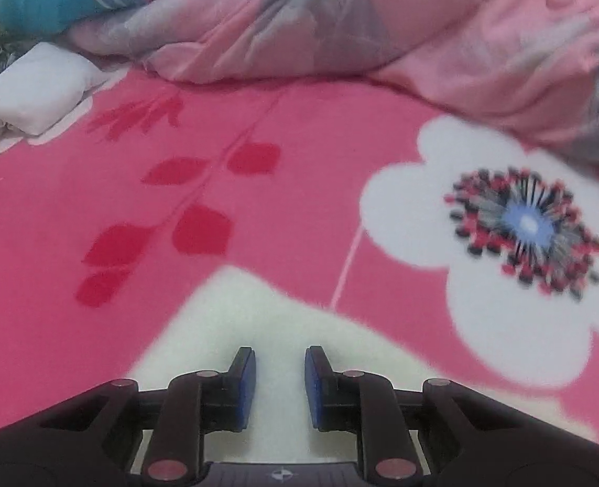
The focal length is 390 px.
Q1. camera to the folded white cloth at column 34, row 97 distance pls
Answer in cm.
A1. 39.1 centimeters

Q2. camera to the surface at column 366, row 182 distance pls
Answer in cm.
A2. 28.8 centimeters

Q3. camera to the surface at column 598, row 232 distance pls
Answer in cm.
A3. 24.2 centimeters

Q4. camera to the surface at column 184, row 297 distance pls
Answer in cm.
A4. 22.4 centimeters

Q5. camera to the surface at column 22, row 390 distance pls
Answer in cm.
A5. 17.7 centimeters

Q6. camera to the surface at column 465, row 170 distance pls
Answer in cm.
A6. 29.5 centimeters

